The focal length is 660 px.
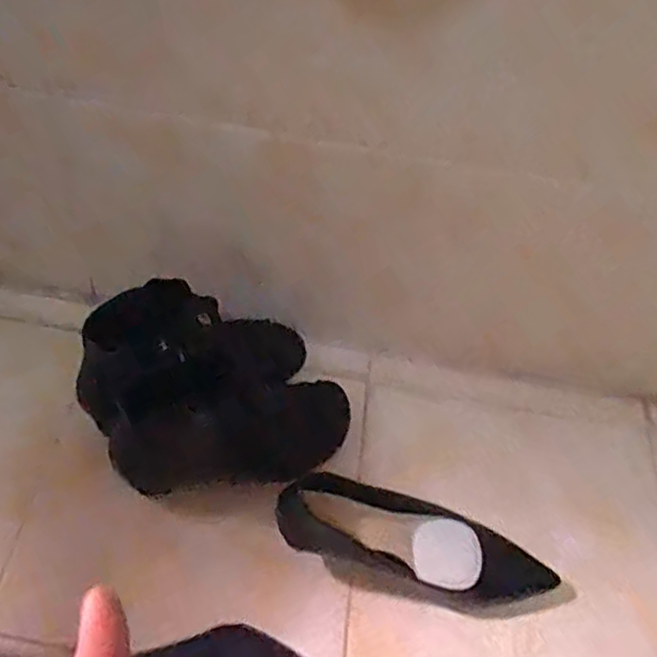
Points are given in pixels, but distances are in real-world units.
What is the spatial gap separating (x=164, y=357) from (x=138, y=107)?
0.23 m

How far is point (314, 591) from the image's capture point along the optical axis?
60.0cm

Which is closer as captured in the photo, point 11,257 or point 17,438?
point 17,438

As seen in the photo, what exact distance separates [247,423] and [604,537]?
35.6cm

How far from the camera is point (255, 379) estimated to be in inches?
25.11

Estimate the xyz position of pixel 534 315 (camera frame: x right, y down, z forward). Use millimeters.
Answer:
(199, -15, 666)

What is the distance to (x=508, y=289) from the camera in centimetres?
64.8

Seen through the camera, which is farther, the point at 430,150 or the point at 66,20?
the point at 430,150

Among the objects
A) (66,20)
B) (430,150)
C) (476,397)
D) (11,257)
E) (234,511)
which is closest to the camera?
(66,20)

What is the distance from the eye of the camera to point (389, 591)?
1.971ft

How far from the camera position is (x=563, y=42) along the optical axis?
479mm

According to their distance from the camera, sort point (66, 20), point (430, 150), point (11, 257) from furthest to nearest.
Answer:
point (11, 257)
point (430, 150)
point (66, 20)

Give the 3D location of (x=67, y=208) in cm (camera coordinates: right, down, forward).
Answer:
(-26.8, -12.3, 64.8)

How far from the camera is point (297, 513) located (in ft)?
1.84

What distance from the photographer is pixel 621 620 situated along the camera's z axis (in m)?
0.63

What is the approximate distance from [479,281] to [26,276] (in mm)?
482

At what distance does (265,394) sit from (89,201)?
26.3 cm

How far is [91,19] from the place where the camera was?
45.2 centimetres

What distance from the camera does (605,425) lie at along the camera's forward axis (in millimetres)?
735

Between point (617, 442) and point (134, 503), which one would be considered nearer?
point (134, 503)

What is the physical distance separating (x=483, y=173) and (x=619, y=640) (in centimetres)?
41.9

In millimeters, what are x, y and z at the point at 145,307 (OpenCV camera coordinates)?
(-166, -19, 584)

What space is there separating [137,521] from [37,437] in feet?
0.39
